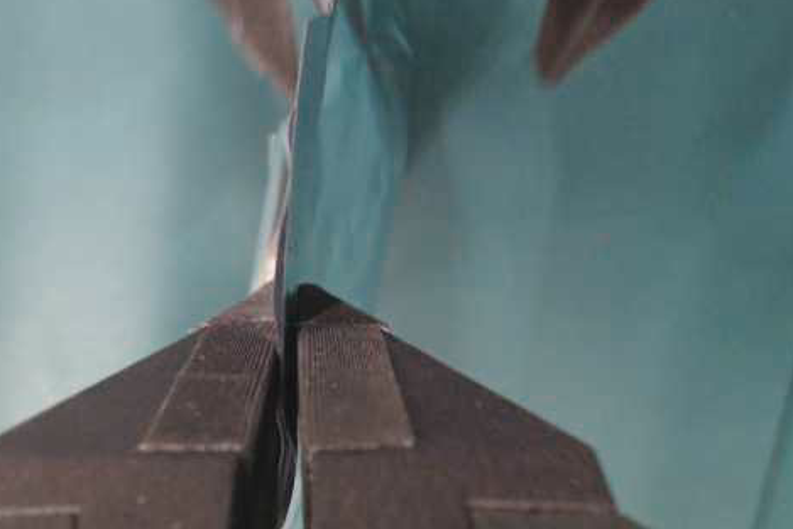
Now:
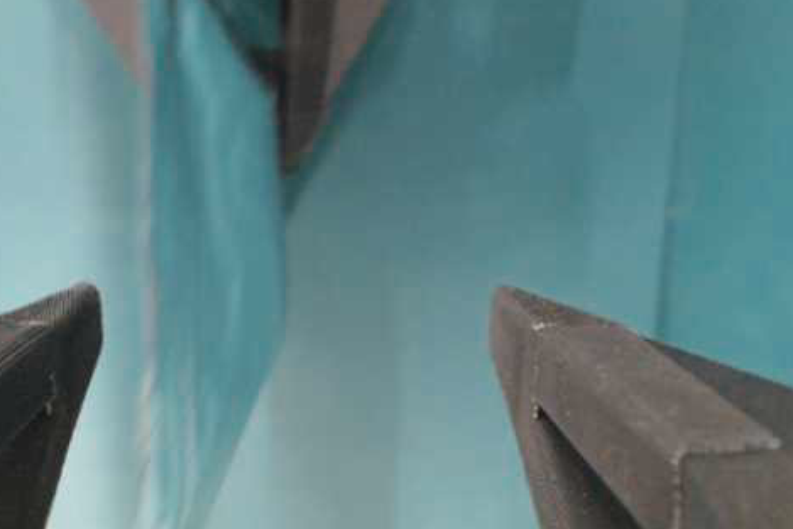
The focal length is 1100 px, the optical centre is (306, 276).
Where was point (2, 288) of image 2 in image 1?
[49, 278]
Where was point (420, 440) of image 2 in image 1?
hidden
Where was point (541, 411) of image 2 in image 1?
on the gripper
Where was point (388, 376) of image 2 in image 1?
hidden
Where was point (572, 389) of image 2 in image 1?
on the gripper
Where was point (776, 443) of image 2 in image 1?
on the gripper
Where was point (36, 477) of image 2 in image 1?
on the gripper
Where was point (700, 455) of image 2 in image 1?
on the gripper
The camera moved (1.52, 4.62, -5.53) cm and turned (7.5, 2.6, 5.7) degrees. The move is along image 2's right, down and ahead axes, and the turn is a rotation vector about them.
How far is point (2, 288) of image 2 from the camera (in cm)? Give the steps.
Same point in image 1: (49, 278)
Lens distortion: small
With the camera's turn undone = (49, 278) rotated by (-7.5, -2.6, -5.7) degrees = (2, 452)
Shift in y = 452 - 288 = 164 px
Pixels from centre = 452 - 276 = 176 px
Depth = (focal length * move down - pixels from centre * move ahead) / shift = (1100 * 4.62 - 176 * (-5.53)) / 164 = (5082 - (-973.28)) / 164 = 6055.28 / 164 = 36.9 cm
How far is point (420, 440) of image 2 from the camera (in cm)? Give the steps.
Same point in image 1: hidden, so can't triangulate
Depth: about 39.1 cm
